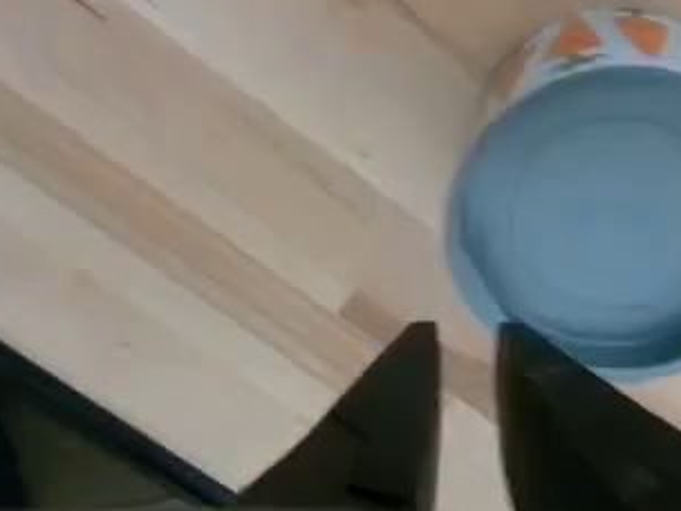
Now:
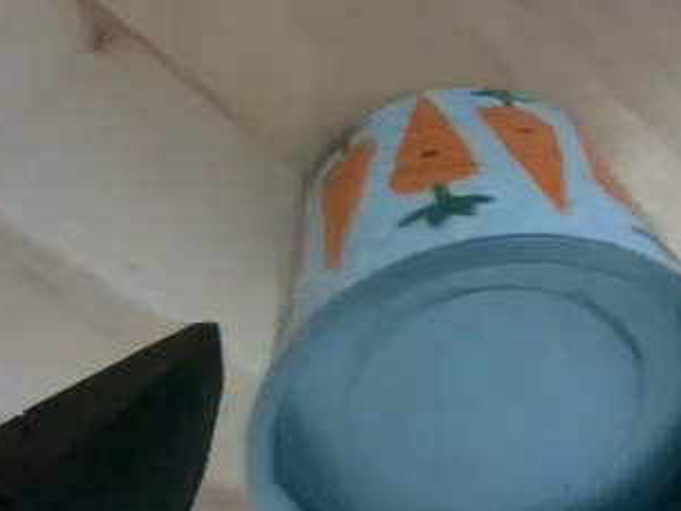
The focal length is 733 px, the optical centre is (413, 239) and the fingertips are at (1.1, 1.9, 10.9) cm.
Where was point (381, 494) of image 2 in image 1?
[532, 279]
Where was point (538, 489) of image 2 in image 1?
[649, 281]
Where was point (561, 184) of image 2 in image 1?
[658, 49]
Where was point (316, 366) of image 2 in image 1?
[485, 173]
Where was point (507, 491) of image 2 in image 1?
[626, 283]
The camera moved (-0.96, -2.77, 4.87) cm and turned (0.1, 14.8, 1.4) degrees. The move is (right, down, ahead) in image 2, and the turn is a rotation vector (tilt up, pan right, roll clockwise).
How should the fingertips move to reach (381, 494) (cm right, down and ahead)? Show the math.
In image 1: (532, 279)
Lens distortion: small
Corrected for the turn = (532, 279) rotated by (-0.1, -14.8, -1.4) degrees = (342, 279)
Parallax in y = 279 - 494 = -215 px
Pixels from centre = 279 - 239 = 40 px
Depth = (focal length · move down - pixels from centre · move ahead) / parallax = (733 · (-2.77) - 40 · 4.87) / (-215) = (-2030.41 - 194.8) / (-215) = -2225.21 / (-215) = 10.3 cm
Right of the camera = (x - centre x) · depth / focal length = (381 - 413) · 10.3 / 733 = -0.4 cm
Down from the camera = (y - centre y) · depth / focal length = (494 - 239) · 10.3 / 733 = 3.6 cm
Offset = (right, down, depth) - fingertips = (-0.4, 3.6, 10.3) - (1.1, 1.9, 10.9) = (-1.5, 1.7, -0.6) cm
Would the fingertips close on that exact spot? maybe
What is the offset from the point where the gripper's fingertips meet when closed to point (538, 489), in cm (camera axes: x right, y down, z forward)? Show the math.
In image 1: (649, 281)
Lens distortion: small
Corrected for the turn = (649, 281) rotated by (-0.1, -14.8, -1.4) degrees = (453, 277)
Parallax in y = 277 - 489 = -212 px
Pixels from centre = 277 - 239 = 38 px
Depth = (focal length · move down - pixels from centre · move ahead) / parallax = (733 · (-2.77) - 38 · 4.87) / (-212) = (-2030.41 - 185.06) / (-212) = -2215.47 / (-212) = 10.5 cm
Right of the camera = (x - centre x) · depth / focal length = (538 - 413) · 10.5 / 733 = 1.8 cm
Down from the camera = (y - centre y) · depth / focal length = (489 - 239) · 10.5 / 733 = 3.6 cm
Offset = (right, down, depth) - fingertips = (1.8, 3.6, 10.5) - (1.1, 1.9, 10.9) = (0.7, 1.7, -0.4) cm
Would the fingertips close on that exact spot? maybe
